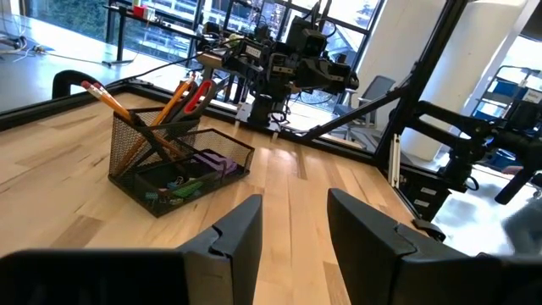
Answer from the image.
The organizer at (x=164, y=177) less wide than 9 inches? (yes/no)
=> Yes
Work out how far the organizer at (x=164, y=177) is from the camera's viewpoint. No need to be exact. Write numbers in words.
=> Fifteen inches
